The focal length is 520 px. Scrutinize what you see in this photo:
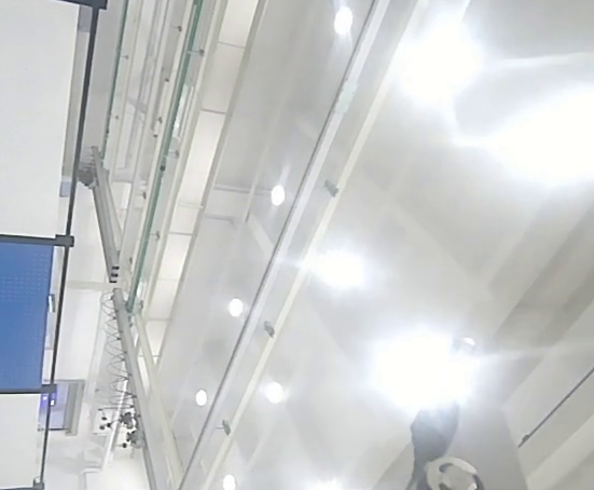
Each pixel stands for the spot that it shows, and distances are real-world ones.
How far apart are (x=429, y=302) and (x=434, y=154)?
1.438 m

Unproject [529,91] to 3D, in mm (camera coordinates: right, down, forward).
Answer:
(1856, -1225, 4792)

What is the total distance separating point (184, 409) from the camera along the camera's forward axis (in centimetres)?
736.8

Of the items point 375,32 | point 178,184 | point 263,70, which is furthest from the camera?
point 178,184

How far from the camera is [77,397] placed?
6901 millimetres

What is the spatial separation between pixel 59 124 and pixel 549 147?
3.912m

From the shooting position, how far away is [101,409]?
7080mm

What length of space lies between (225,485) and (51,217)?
18.423 ft

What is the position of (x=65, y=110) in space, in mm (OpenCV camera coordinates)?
(-1279, -764, 2803)

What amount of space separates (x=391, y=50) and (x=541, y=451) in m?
3.896

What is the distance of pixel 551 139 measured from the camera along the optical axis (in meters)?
4.802

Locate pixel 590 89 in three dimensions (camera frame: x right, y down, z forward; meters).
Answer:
(2.221, -1.175, 4.584)

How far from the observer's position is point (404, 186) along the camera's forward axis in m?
5.402

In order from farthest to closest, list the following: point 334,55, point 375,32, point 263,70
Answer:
point 263,70 → point 334,55 → point 375,32

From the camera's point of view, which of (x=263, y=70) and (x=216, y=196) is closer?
(x=263, y=70)

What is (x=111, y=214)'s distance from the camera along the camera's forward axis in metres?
6.858

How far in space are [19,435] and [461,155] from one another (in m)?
4.651

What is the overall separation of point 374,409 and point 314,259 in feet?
6.174

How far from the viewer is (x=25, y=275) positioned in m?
3.239

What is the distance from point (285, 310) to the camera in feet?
19.206

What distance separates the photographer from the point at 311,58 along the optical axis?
5.528 meters

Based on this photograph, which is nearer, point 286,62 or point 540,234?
point 540,234

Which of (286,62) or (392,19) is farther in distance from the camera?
(286,62)
